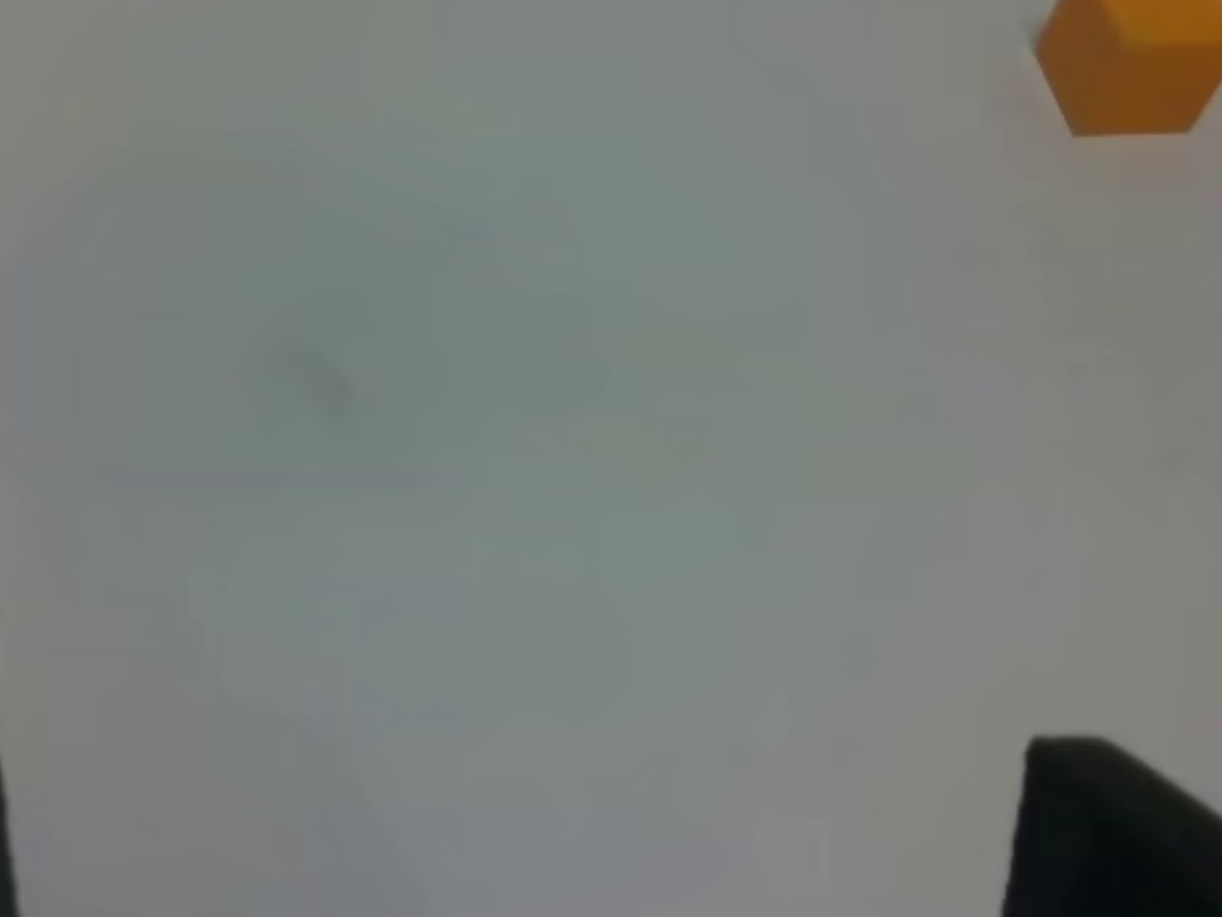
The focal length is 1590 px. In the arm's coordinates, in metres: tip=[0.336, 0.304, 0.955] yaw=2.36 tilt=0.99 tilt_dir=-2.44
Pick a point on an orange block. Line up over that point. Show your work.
Orange block: pixel (1139, 48)
Where the gripper would land: below the picture
Offset right in the picture: about 0.215 m
Offset up in the picture: about 0.298 m
Picture right, in the arm's axes = (cos(yaw), sin(yaw)) = (cos(2.36), sin(2.36)) = (-0.710, 0.704)
Picture up, in the arm's axes = (-sin(yaw), cos(yaw)) = (-0.704, -0.710)
Move = offset right * picture right + offset up * picture up = 0.215 * (-0.710, 0.704) + 0.298 * (-0.704, -0.710) = (-0.362, -0.060) m
Target = tip + move = (0.336, 0.304) + (-0.362, -0.060) = (-0.026, 0.244) m
Length of the move = sqrt((-0.362)^2 + (-0.060)^2) = 0.367 m
Lined up to begin with (within 0.02 m)? 0.367 >= 0.02, so no
